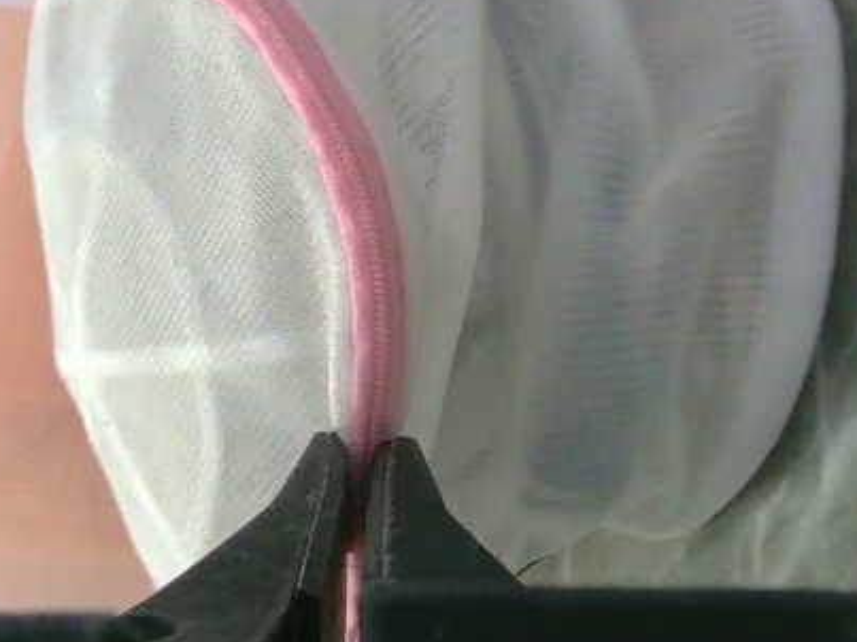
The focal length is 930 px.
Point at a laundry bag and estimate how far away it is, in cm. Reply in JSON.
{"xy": [432, 120], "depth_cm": 15.0}
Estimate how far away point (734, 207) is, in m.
0.175
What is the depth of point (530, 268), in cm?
16.3
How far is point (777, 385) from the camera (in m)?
0.180
